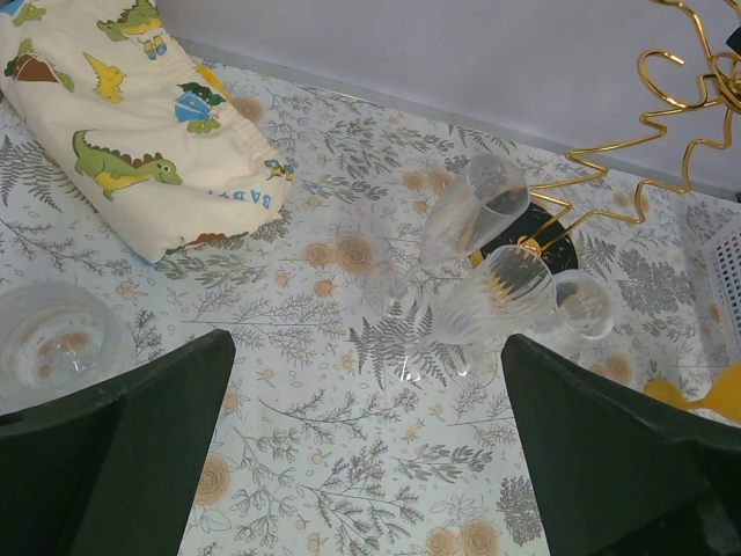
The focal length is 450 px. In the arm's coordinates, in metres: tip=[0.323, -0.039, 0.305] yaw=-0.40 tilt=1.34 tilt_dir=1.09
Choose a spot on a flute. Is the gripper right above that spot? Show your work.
Flute: pixel (470, 213)
Where the gripper would land: (257, 440)
Gap right in the picture ≈ 0.112 m
Gap up in the picture ≈ 0.136 m
Picture right, in the arm's axes = (cos(yaw), sin(yaw)) = (cos(-0.40), sin(-0.40)) = (0.921, -0.389)
Picture up, in the arm's axes = (-sin(yaw), cos(yaw)) = (0.389, 0.921)
Move = gap right × picture right + gap up × picture up = 0.112 × (0.921, -0.389) + 0.136 × (0.389, 0.921) = (0.156, 0.082) m
Target = tip + move = (0.323, -0.039) + (0.156, 0.082) = (0.479, 0.043) m
Length of the move = √(0.156² + 0.082²) = 0.176 m
Lined up (within 0.02 m)? 0.176 ≥ 0.02, so no
